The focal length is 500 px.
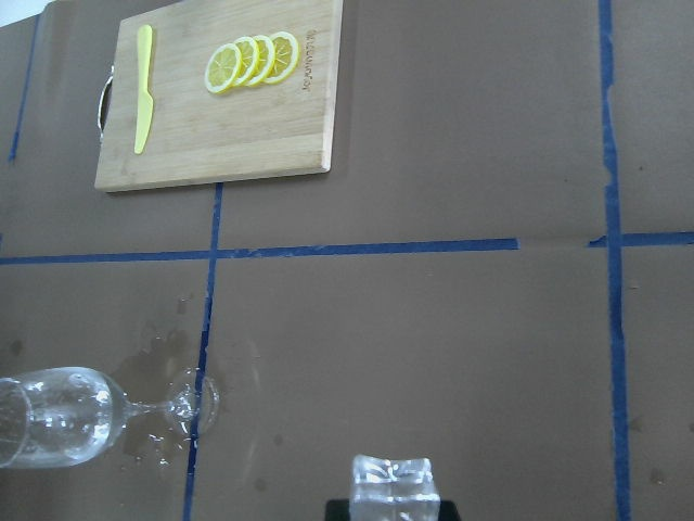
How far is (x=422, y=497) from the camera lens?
0.142 metres

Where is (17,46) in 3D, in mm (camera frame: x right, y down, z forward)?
(-534, -344, 805)

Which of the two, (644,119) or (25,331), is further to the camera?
(25,331)

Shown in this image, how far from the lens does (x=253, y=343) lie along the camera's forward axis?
20.26 inches

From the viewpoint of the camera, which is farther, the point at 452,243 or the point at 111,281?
the point at 111,281

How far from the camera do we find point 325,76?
1.700 feet

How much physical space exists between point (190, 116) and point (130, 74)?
133 millimetres

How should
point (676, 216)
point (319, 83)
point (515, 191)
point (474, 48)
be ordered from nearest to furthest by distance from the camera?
point (676, 216) → point (515, 191) → point (474, 48) → point (319, 83)

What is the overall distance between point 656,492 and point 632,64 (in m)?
0.331

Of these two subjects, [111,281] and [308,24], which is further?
[111,281]

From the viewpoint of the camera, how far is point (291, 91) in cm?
53.3

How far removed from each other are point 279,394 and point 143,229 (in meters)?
0.274

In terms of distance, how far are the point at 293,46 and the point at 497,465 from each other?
453mm

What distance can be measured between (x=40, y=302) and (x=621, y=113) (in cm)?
70.4

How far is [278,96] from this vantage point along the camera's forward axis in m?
0.540

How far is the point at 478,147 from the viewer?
0.454 meters

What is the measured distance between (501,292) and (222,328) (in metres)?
0.289

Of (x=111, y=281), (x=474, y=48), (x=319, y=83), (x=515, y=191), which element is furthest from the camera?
(x=111, y=281)

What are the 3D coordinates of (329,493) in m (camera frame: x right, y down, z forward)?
(-0.017, 0.211, 0.452)

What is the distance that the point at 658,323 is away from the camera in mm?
371

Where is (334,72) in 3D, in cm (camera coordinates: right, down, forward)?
(-1.4, -19.4, 52.2)

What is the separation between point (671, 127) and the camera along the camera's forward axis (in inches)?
15.40

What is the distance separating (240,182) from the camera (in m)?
0.560
